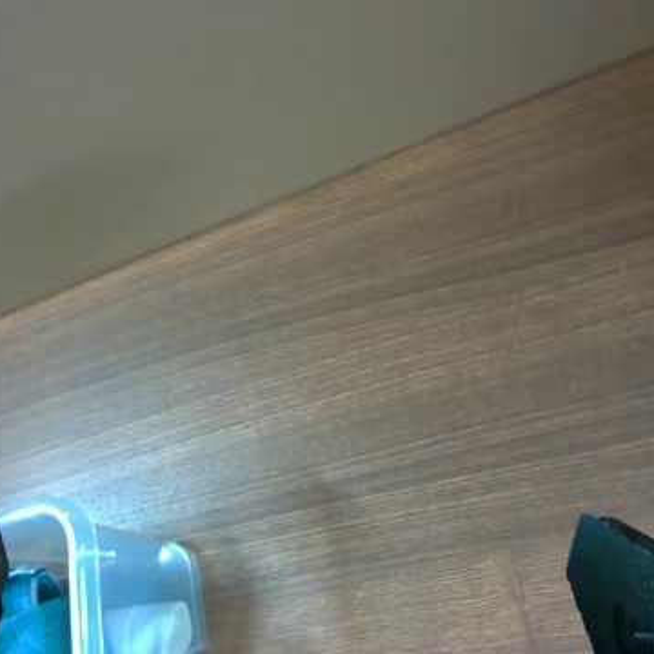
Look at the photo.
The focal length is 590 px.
gripper centering move for the container located at (118, 582):
9 centimeters to the left, then 17 centimeters down.
